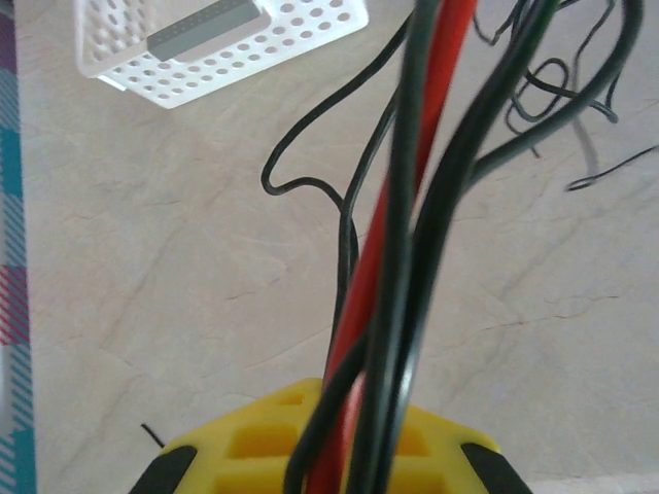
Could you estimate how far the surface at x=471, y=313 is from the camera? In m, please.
0.247 metres
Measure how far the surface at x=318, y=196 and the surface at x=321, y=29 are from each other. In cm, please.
12.0 centimetres
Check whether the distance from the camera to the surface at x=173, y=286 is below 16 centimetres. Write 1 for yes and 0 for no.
0
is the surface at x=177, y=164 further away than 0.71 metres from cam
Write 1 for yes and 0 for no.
0
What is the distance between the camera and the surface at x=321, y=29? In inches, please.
11.4 inches
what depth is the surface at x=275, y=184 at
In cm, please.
31.0 centimetres
